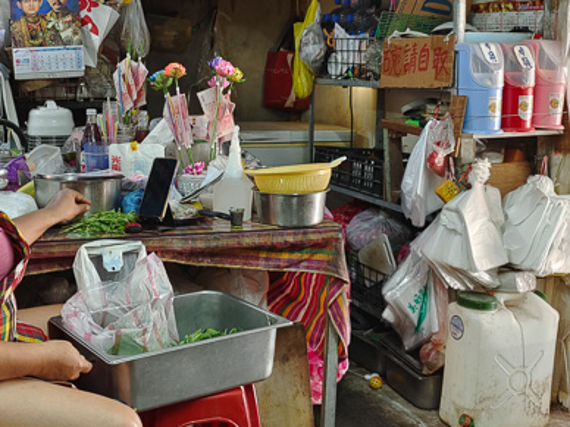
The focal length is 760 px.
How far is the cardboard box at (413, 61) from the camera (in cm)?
322.9
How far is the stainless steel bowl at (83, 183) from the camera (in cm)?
236.9
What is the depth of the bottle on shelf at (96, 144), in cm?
272.5
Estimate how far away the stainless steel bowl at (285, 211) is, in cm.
233.0
